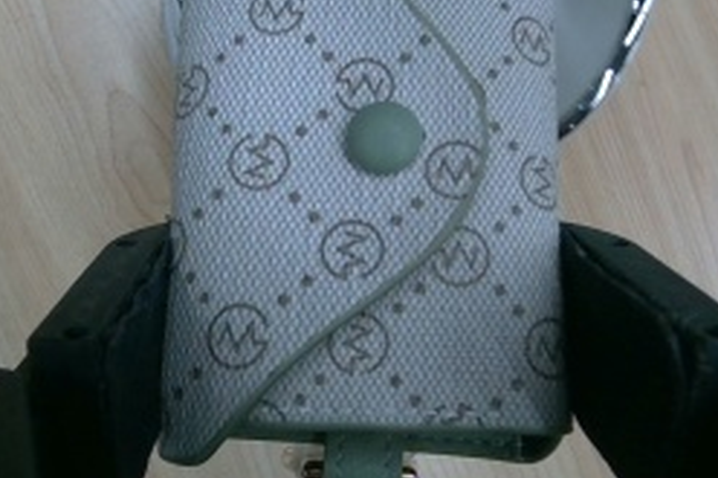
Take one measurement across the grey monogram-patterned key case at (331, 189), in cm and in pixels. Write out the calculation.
Physical span ≈ 5.2 cm
Edges: (178, 189), (554, 189)
Span in pixels = 554 - 178 = 376 px
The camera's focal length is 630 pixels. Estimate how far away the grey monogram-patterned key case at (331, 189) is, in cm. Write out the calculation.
Depth = focal length × physical span / span in pixels = 630 × 5.2 / 376 = 8.7 cm
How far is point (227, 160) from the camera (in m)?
0.084
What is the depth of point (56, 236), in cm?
22.0
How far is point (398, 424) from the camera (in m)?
0.079
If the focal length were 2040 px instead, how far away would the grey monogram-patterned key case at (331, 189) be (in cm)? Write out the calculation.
Depth = focal length × physical span / span in pixels = 2040 × 5.2 / 376 = 28.2 cm
